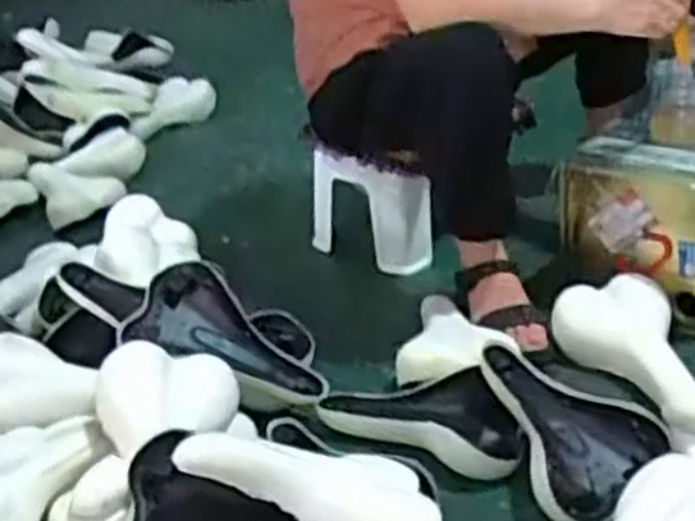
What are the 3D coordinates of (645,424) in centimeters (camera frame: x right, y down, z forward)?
(33.2, 18.2, 109.7)

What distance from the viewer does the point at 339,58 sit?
142.8cm

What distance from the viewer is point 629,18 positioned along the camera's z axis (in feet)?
3.971

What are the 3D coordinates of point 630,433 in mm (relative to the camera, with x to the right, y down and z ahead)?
(314, 192, 1093)

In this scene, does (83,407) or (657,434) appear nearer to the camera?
(657,434)

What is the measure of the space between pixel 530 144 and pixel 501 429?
76.2cm

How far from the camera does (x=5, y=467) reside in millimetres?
1010

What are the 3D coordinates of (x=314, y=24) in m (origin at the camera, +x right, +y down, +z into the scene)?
(-0.047, -0.334, 1.389)

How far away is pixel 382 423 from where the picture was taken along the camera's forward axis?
46.77 inches

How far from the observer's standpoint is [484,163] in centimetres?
152.0

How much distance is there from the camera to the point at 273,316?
1358 mm

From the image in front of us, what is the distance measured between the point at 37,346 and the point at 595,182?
76.8 centimetres

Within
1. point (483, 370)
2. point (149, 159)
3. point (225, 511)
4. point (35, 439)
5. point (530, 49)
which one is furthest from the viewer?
point (149, 159)

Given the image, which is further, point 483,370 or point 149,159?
point 149,159

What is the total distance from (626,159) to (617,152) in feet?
0.082

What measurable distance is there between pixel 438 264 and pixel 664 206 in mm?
405

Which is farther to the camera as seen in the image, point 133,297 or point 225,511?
point 133,297

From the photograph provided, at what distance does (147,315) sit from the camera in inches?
47.20

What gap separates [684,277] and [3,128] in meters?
1.354

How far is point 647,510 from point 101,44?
204.3cm

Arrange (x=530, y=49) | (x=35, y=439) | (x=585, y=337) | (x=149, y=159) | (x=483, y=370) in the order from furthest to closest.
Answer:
(x=149, y=159) → (x=530, y=49) → (x=585, y=337) → (x=483, y=370) → (x=35, y=439)

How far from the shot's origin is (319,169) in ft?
5.036

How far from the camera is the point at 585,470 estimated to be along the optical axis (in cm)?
107.4
